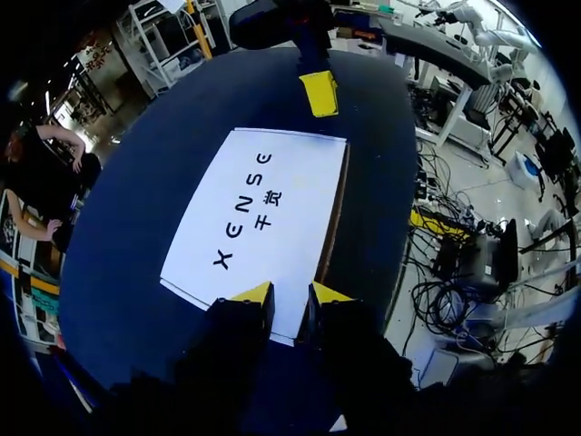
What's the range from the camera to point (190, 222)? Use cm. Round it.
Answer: 17cm.
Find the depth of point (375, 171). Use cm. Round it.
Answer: 21cm.
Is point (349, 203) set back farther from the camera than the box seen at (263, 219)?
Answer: Yep.
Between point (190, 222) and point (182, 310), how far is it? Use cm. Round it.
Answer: 10cm.
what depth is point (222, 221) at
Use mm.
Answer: 164mm.
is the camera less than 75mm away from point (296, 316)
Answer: Nope.
